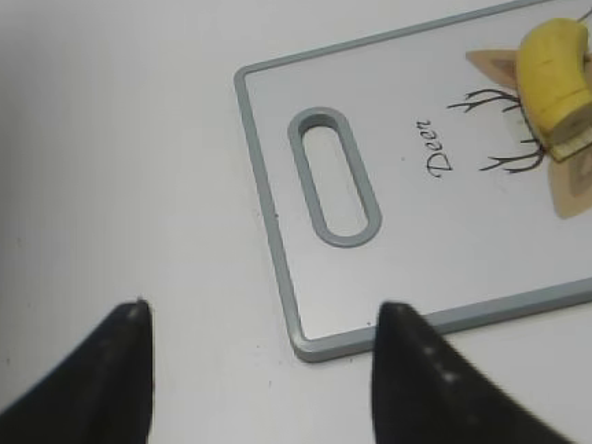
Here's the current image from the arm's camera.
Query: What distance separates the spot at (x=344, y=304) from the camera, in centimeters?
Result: approximately 35.9 cm
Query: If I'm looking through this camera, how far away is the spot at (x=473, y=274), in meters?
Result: approximately 0.363 m
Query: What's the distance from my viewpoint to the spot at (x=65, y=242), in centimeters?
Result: approximately 40.4 cm
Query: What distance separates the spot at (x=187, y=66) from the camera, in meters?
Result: approximately 0.483 m
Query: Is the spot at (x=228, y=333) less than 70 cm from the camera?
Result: yes
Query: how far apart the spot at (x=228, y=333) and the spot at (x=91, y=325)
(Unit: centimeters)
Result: approximately 25.9 cm
